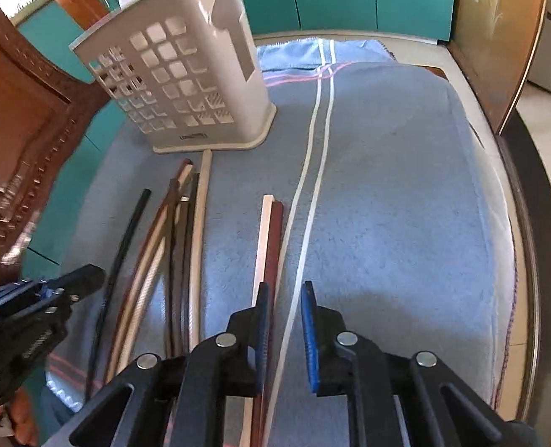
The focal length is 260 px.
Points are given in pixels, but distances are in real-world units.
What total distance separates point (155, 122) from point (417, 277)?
24.6cm

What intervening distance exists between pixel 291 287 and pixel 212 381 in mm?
98

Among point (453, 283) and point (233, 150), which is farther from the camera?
point (233, 150)

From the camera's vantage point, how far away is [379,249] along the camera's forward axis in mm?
142

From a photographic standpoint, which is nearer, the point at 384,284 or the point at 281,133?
the point at 384,284

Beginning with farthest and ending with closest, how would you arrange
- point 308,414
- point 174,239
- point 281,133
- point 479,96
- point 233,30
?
point 479,96 → point 281,133 → point 174,239 → point 233,30 → point 308,414

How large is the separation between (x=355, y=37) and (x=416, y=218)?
4.540 ft

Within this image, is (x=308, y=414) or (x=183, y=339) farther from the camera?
(x=183, y=339)

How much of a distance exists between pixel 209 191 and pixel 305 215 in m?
0.08

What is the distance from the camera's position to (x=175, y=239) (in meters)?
0.18

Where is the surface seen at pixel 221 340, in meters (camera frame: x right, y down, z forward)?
(-0.016, 0.034, 0.070)

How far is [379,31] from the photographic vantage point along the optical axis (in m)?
1.02

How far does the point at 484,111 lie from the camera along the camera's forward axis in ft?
2.24

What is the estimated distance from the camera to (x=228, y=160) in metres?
0.21

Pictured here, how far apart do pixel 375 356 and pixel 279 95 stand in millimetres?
241

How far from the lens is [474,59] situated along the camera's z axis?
2.217 ft

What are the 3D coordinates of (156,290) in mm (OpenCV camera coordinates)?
(-86, 48, 169)

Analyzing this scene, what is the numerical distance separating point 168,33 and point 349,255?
184 mm

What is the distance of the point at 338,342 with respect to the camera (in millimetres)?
75

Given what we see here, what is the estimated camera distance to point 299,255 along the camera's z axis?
0.16 meters

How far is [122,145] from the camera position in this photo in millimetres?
258

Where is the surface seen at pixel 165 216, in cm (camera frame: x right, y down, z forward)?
(-8.8, -0.5, 19.3)

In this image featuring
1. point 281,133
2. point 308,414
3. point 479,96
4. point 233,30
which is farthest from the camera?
point 479,96
